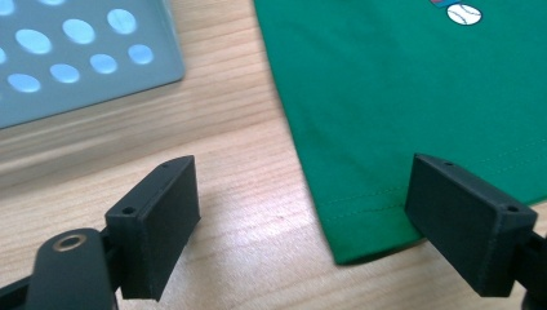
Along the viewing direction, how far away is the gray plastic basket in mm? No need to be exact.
105 mm

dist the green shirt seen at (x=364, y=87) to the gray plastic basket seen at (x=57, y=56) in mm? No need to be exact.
127 mm

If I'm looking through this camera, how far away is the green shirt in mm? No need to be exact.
132 mm

